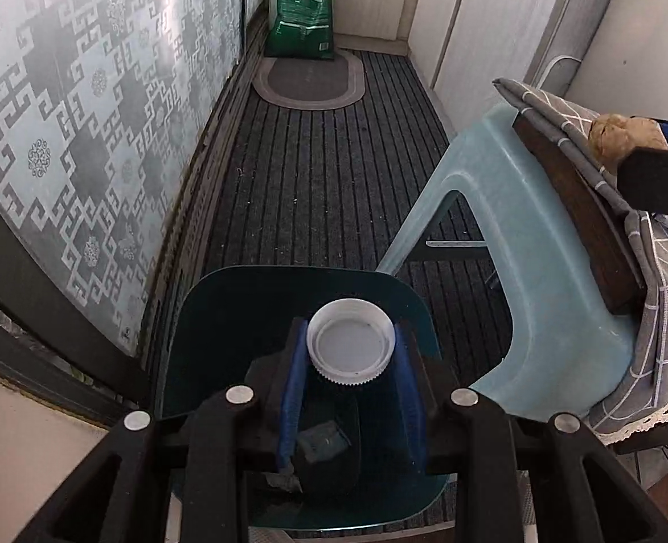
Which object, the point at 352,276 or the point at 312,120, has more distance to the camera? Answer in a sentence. Of the point at 352,276 and the point at 312,120, the more distant from the viewpoint is the point at 312,120.
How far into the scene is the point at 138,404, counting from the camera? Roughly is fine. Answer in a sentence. The point at 138,404 has a depth from the camera of 370 mm.
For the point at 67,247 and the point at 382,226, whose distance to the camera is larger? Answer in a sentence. Out of the point at 67,247 and the point at 382,226, the one further from the camera is the point at 382,226.
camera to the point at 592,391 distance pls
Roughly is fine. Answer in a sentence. The point at 592,391 lies at roughly 157 mm from the camera.
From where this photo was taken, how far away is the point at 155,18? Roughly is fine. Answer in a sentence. From the lens, the point at 155,18 is about 307 mm away.
